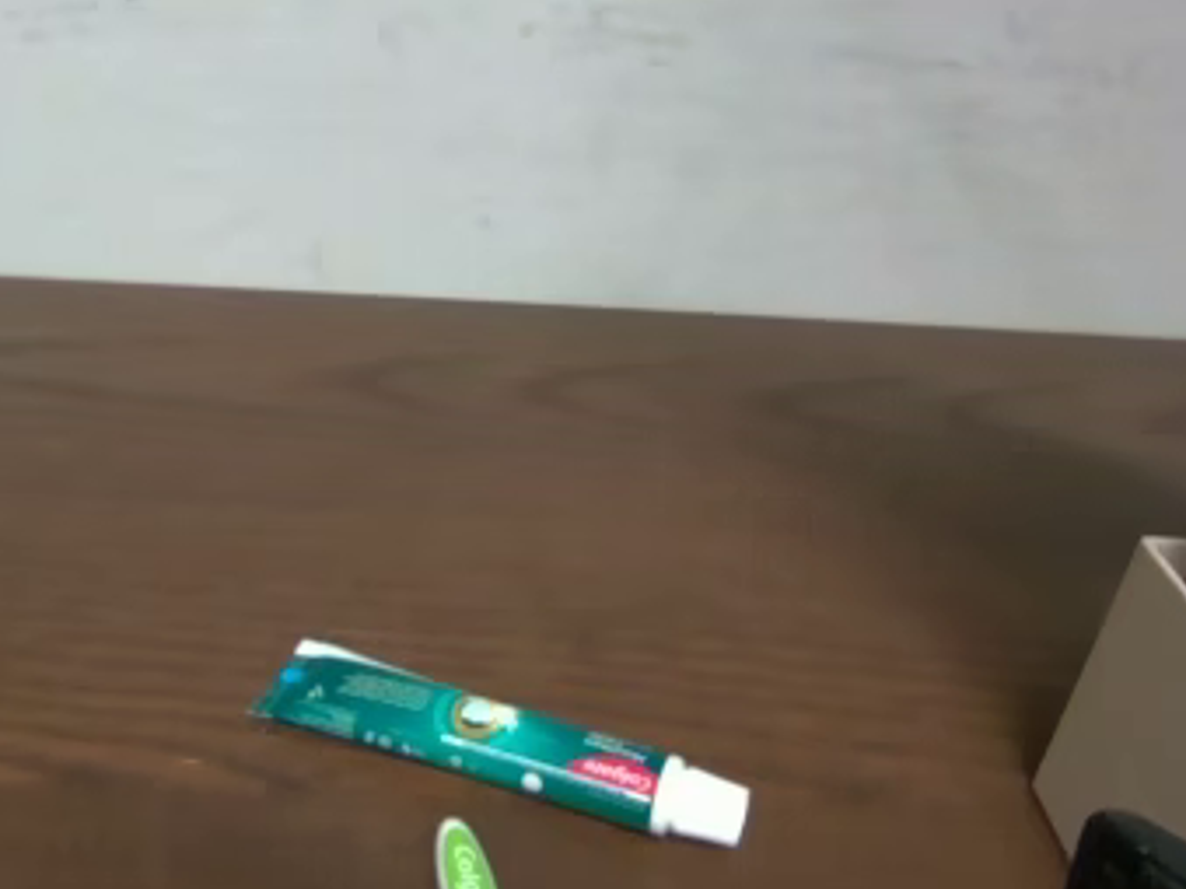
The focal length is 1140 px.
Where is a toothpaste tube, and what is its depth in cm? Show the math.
Pixel: (344, 698)
Edges: (281, 677), (743, 816)
Span in pixels = sqrt((743 - 281)^2 + (816 - 677)^2) = 482 px
Real span: about 14.0 cm
Depth = focal length * real span / span in pixels = 1140 * 14.0 / 482 = 33.1 cm
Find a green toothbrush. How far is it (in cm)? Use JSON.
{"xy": [463, 862], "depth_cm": 28.0}
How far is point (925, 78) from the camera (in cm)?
56.2
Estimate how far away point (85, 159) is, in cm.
57.1
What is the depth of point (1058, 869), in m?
0.314
